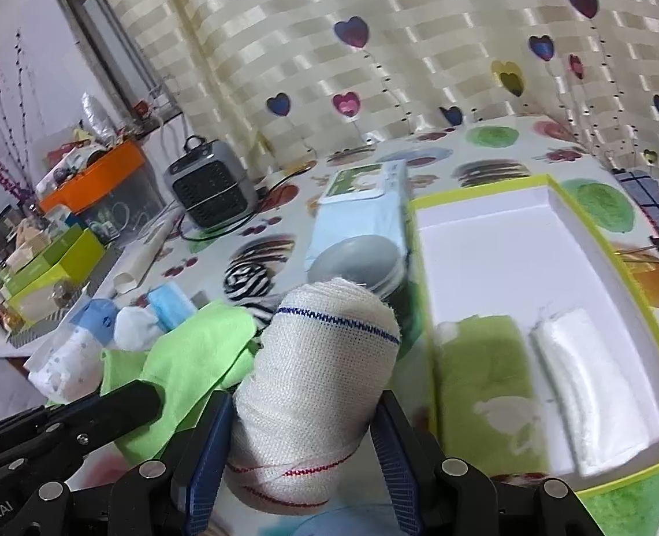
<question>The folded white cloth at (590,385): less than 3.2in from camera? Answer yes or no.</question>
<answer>No.</answer>
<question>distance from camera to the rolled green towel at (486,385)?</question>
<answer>Roughly 164mm.</answer>
